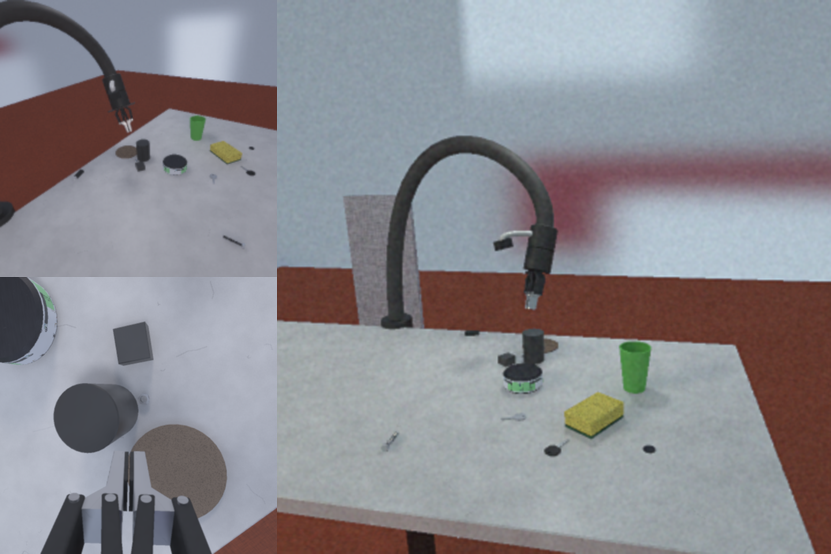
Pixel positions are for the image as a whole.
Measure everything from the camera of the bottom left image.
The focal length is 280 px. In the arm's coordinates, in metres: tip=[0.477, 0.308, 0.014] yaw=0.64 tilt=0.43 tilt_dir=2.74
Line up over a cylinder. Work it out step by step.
Cylinder: at (94, 415)
Spot straight below the gripper: (155, 434)
Gap right in the picture ≈ -0.037 m
Gap up in the picture ≈ 0.022 m
Picture right, in the arm's axes = (cos(yaw), sin(yaw)) = (cos(0.64), sin(0.64)) = (0.802, 0.597)
Picture up, in the arm's axes = (-sin(yaw), cos(yaw)) = (-0.597, 0.802)
Move = gap right × picture right + gap up × picture up = -0.037 × (0.802, 0.597) + 0.022 × (-0.597, 0.802) = (-0.043, -0.004) m
New position = tip + move = (0.477, 0.308) + (-0.043, -0.004) = (0.434, 0.304) m
Distance to move = √((-0.043)² + (-0.004)²) = 0.043 m
Lined up already (within 0.02 m)? 0.043 ≥ 0.02, so no
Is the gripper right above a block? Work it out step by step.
Block: at (133, 344)
Spot straight below the gripper: (155, 434)
Gap right in the picture ≈ -0.021 m
Gap up in the picture ≈ 0.081 m
Picture right, in the arm's axes = (cos(yaw), sin(yaw)) = (cos(0.64), sin(0.64)) = (0.802, 0.597)
Picture up, in the arm's axes = (-sin(yaw), cos(yaw)) = (-0.597, 0.802)
Move = gap right × picture right + gap up × picture up = -0.021 × (0.802, 0.597) + 0.081 × (-0.597, 0.802) = (-0.065, 0.052) m
New position = tip + move = (0.477, 0.308) + (-0.065, 0.052) = (0.412, 0.360) m
Distance to move = √((-0.065)² + 0.052²) = 0.083 m
Lined up (within 0.02 m)? 0.083 ≥ 0.02, so no
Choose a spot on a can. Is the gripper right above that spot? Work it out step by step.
Can: at (10, 319)
Spot straight below the gripper: (155, 434)
Gap right in the picture ≈ -0.133 m
Gap up in the picture ≈ 0.101 m
Picture right, in the arm's axes = (cos(yaw), sin(yaw)) = (cos(0.64), sin(0.64)) = (0.802, 0.597)
Picture up, in the arm's axes = (-sin(yaw), cos(yaw)) = (-0.597, 0.802)
Move = gap right × picture right + gap up × picture up = -0.133 × (0.802, 0.597) + 0.101 × (-0.597, 0.802) = (-0.167, 0.002) m
New position = tip + move = (0.477, 0.308) + (-0.167, 0.002) = (0.310, 0.310) m
Distance to move = √((-0.167)² + 0.002²) = 0.167 m
Lined up (within 0.02 m)? 0.167 ≥ 0.02, so no
